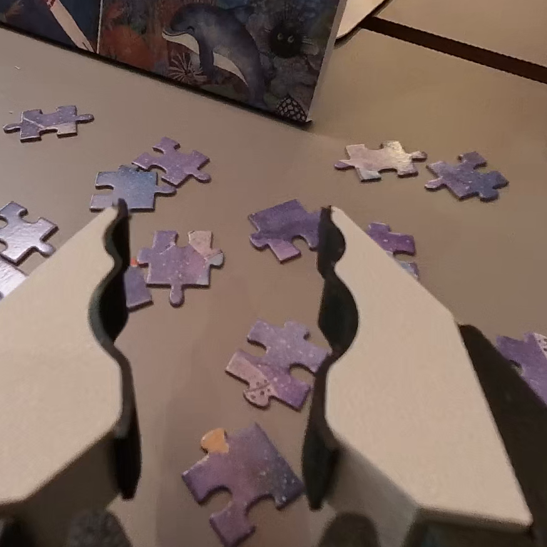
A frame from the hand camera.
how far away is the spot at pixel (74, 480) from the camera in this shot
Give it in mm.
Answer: The camera is 65 millimeters from the spot at pixel (74, 480).
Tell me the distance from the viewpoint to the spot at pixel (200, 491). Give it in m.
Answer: Around 0.166 meters.
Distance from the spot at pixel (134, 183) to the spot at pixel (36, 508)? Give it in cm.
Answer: Roughly 21.0 centimeters.
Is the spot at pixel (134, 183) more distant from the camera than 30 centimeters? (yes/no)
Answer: No
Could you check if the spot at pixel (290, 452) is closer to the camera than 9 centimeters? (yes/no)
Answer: No
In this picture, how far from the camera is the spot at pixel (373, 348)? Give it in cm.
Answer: Depth: 8.8 centimeters.
